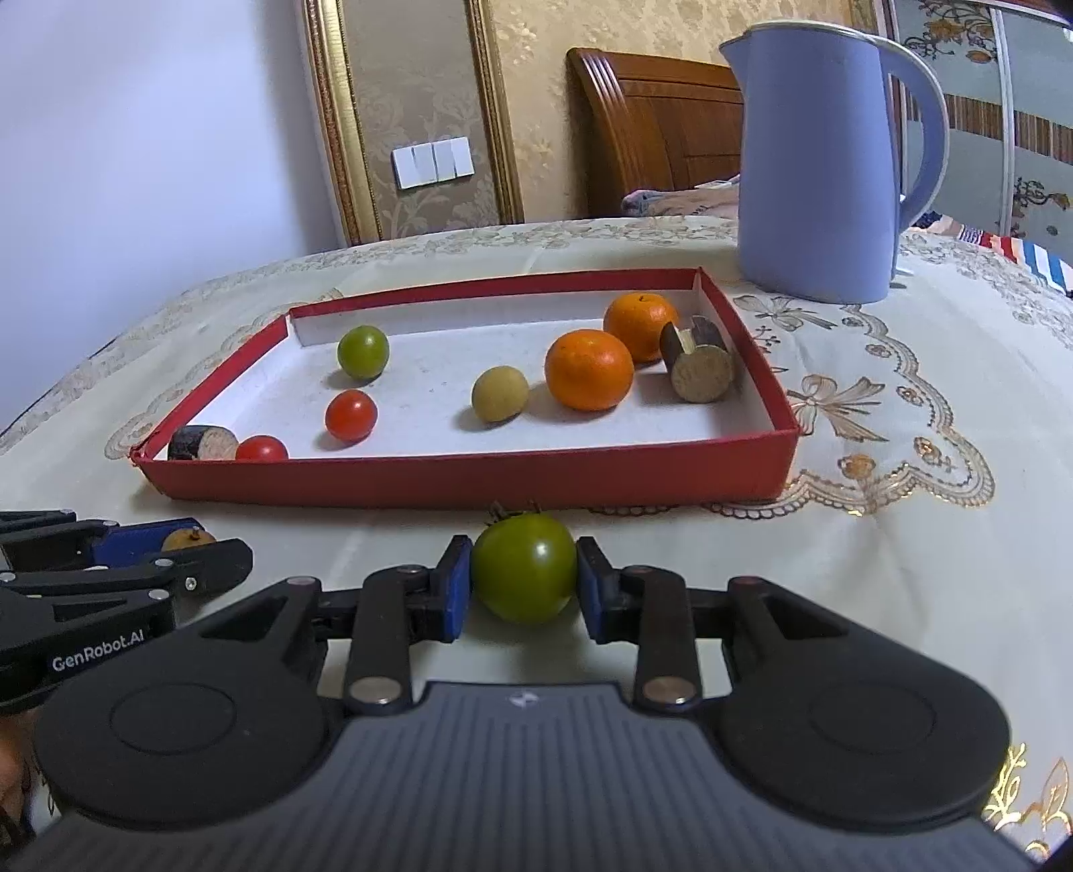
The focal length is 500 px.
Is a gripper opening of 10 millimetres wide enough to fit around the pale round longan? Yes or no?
No.
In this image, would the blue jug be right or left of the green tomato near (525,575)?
right
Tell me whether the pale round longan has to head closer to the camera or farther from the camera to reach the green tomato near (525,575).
closer
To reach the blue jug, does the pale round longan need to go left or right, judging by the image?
right
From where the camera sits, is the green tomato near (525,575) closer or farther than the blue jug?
closer
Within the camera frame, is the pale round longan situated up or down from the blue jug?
down
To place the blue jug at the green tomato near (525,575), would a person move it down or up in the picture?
down
